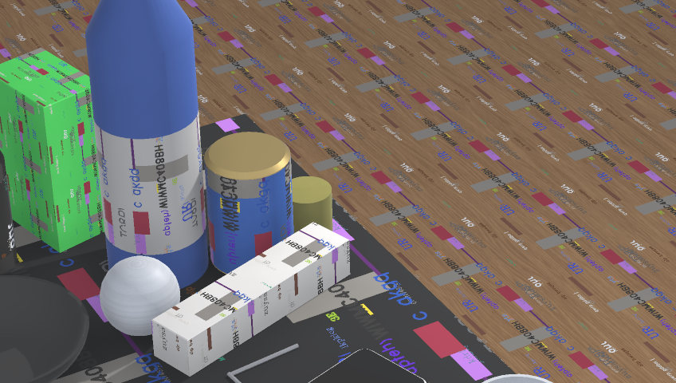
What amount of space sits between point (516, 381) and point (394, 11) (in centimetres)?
201.8

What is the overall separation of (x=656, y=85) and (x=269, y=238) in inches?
63.82

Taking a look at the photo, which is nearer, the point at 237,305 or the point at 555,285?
the point at 237,305

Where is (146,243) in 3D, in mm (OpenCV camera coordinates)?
(-163, 44, 1706)

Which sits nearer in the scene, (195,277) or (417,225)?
(195,277)

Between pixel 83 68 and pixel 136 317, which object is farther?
pixel 83 68

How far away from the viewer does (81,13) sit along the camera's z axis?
348.0cm

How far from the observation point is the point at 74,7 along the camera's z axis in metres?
3.50

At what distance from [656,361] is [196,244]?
1055 mm

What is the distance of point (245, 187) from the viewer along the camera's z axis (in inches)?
66.60

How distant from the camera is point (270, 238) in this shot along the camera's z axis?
1725 mm

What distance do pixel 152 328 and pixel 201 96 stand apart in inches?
63.42

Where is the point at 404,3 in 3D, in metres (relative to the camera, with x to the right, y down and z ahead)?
(0.115, -0.325, 3.485)

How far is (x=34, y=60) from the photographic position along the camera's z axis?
1777 millimetres

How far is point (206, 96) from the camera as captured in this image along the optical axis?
322.7cm

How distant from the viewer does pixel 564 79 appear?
128.00 inches

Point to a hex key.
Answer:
(259,362)

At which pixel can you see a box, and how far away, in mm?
(250, 298), 1659 mm

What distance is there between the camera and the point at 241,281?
1.68m
